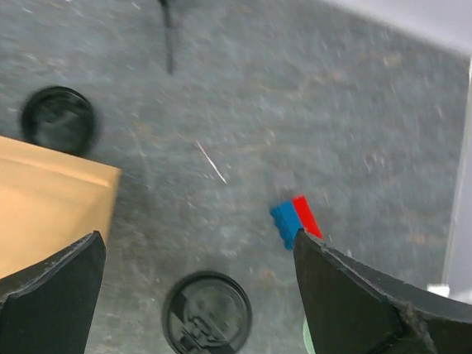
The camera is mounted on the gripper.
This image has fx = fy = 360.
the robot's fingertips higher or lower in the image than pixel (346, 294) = Higher.
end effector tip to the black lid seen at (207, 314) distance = 22 centimeters.
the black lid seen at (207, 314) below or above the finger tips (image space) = Below.
